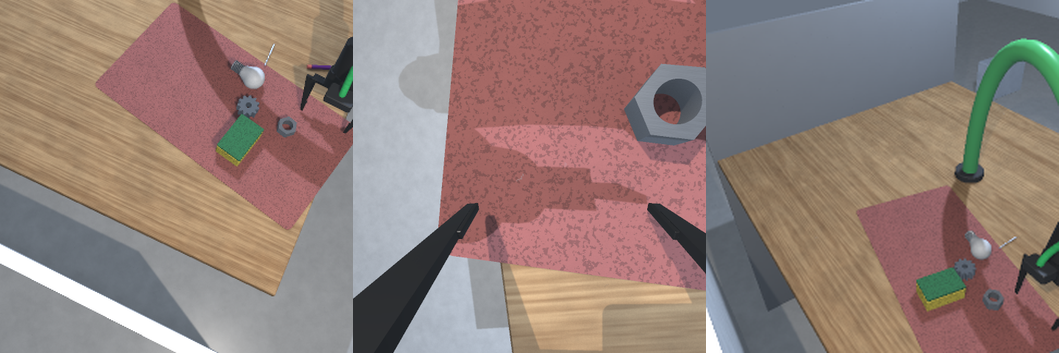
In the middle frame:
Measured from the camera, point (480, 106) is 14.7 cm away.
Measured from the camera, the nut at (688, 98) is 11.6 cm away.
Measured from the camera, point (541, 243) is 14.0 cm away.
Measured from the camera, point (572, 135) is 13.7 cm away.
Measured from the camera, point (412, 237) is 112.0 cm away.
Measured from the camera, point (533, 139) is 14.1 cm away.
